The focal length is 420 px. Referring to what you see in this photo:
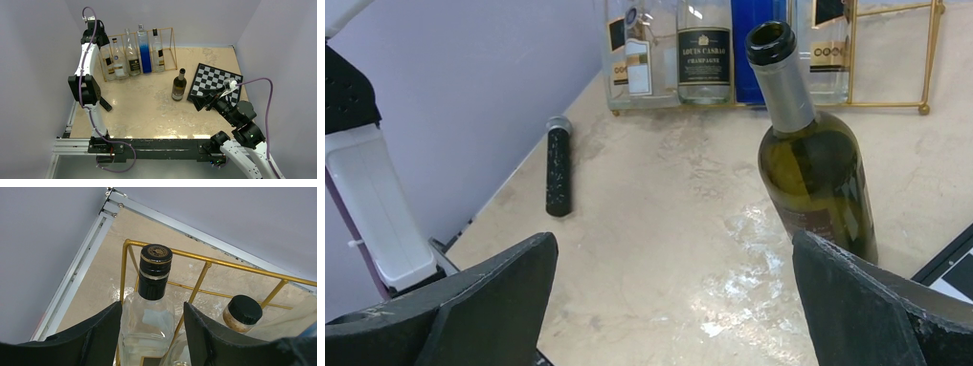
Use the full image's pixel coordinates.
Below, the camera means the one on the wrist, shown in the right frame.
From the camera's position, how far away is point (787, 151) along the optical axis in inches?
11.19

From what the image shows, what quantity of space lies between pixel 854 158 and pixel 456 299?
10.58 inches

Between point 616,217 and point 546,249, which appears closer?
point 546,249

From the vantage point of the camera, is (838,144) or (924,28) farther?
(924,28)

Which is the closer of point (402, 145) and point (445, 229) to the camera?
point (402, 145)

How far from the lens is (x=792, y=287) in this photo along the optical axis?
435 mm

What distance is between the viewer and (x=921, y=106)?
1.558ft

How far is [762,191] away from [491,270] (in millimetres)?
460

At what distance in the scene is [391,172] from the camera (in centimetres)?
48.5

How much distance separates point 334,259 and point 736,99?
2.349 ft

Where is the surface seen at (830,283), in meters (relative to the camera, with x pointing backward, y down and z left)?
(-0.103, 0.026, -0.046)

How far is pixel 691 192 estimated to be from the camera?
0.587 meters

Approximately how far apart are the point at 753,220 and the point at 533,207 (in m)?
0.412

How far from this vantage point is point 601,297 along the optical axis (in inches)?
21.84

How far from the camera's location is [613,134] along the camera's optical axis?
760 millimetres

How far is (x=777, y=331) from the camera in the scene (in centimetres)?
41.6

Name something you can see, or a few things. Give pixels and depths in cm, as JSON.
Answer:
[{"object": "green bottle", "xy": [817, 174], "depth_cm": 28.2}]

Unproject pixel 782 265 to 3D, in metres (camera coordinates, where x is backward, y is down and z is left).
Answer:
(-0.456, 0.092, -0.151)
